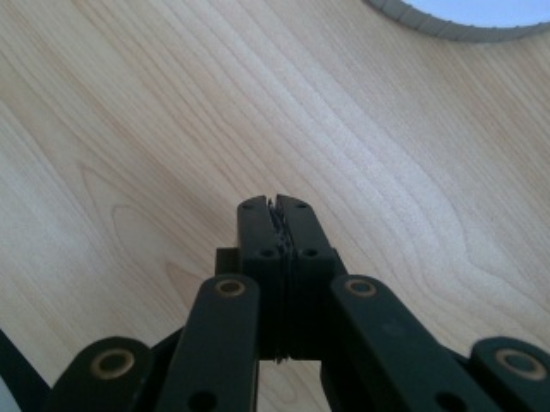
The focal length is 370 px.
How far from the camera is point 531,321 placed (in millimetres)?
204

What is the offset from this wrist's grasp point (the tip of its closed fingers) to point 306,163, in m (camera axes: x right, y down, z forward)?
(0.018, -0.028, 0.085)

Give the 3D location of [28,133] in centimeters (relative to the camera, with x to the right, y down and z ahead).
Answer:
(-13.7, -4.1, 19.5)

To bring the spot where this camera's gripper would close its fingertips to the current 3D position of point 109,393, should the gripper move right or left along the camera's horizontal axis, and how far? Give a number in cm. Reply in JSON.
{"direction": "left", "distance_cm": 2.0}

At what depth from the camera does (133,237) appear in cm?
19.9

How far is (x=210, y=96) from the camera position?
0.20 meters

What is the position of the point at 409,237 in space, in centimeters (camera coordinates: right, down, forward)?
(6.9, 1.6, 20.1)

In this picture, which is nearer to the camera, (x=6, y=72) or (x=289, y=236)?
(x=289, y=236)

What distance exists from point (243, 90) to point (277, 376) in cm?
15.5

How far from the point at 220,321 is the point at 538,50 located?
21.7cm

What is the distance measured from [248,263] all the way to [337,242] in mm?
126

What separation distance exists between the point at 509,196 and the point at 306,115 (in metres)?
0.11

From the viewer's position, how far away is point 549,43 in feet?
0.65

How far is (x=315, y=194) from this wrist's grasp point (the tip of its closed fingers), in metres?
0.09

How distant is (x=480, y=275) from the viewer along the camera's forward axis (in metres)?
0.20

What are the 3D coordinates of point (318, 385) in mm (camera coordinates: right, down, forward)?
(23, 97, 204)

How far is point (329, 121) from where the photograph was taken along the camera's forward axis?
0.20 meters

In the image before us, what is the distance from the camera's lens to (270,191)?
19.9 cm

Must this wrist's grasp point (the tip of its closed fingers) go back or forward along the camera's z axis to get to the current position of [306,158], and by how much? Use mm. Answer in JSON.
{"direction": "forward", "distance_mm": 85}

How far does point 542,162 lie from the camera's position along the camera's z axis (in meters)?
0.20

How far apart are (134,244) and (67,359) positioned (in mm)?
78

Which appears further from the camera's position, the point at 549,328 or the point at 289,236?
the point at 549,328

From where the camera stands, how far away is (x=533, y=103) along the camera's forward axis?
0.20 meters

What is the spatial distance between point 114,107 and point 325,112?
4.45 inches
